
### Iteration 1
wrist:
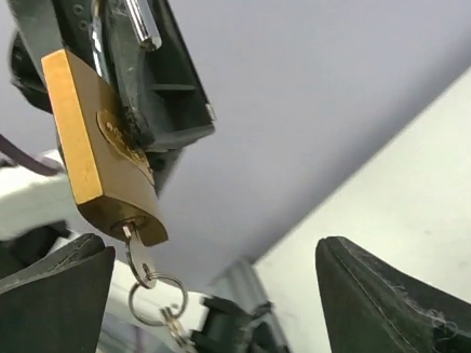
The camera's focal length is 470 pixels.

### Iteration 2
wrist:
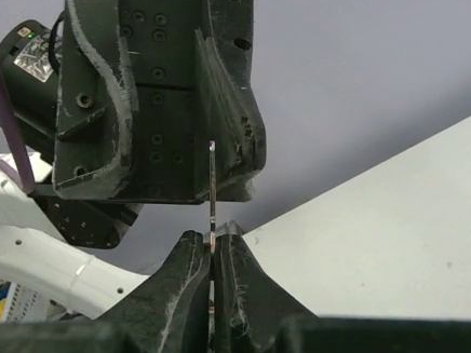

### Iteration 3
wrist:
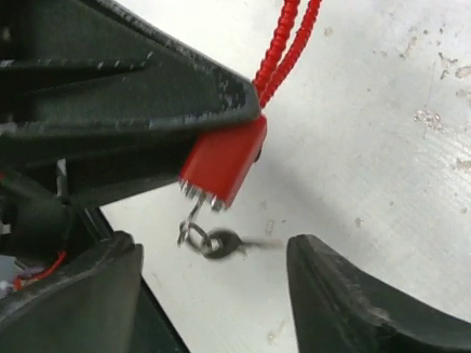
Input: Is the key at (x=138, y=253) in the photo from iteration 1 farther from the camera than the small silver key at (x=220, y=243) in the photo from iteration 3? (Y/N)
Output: N
